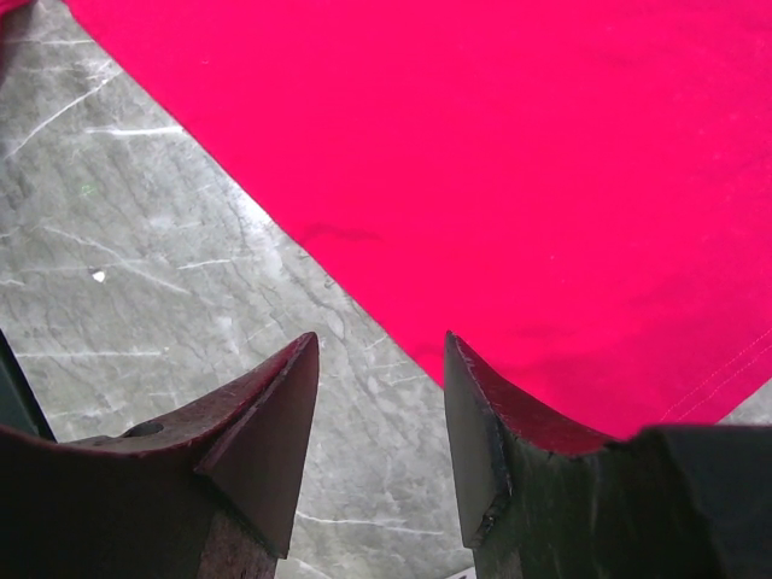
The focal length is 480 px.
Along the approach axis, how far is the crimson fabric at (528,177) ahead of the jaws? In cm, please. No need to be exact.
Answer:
Around 12 centimetres.
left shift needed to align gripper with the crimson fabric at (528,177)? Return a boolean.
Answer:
False
